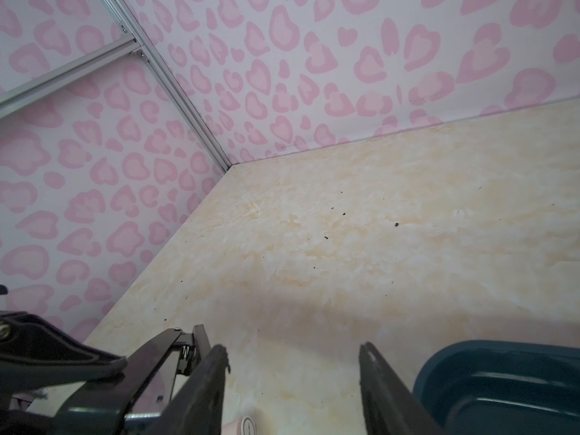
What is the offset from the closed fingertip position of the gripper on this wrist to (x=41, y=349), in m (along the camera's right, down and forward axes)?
(-0.137, 0.018, 0.041)

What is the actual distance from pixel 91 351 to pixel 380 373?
15.1 centimetres

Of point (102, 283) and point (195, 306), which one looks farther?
point (102, 283)

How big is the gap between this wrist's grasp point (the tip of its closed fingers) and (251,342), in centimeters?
26.1

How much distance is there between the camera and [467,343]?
0.167m

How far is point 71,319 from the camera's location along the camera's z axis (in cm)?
57.2

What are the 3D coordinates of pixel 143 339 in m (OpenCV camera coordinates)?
(-0.261, 0.203, 0.432)

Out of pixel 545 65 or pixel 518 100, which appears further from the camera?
pixel 518 100

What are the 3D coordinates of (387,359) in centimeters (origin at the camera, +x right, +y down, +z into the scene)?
(9.7, 13.2, 24.1)

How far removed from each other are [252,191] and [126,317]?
14.63 inches

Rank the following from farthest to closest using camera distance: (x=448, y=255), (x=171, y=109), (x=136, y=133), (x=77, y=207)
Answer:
(x=171, y=109)
(x=136, y=133)
(x=77, y=207)
(x=448, y=255)

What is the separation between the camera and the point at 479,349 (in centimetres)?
16.2

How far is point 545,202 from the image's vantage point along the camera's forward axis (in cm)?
27.3

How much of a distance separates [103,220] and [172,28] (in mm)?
489

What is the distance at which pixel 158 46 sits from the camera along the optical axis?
0.674m

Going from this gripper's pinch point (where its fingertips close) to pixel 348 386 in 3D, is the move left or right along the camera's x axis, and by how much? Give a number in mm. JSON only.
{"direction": "right", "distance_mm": 58}

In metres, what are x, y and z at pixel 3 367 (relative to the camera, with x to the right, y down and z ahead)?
(-0.118, 0.058, 0.100)

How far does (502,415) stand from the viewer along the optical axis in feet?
0.585

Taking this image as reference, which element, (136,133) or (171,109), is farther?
(171,109)

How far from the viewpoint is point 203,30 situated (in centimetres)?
58.2

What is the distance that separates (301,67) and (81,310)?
74.2 cm

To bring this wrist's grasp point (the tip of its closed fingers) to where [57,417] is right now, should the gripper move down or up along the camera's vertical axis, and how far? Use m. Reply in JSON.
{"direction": "down", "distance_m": 0.025}

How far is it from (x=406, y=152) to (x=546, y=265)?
26.2 cm

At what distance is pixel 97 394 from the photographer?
107 millimetres

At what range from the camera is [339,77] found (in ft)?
1.684

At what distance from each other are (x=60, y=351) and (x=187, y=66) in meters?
0.727

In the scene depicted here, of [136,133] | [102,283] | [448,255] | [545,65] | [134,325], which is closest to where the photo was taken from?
[448,255]
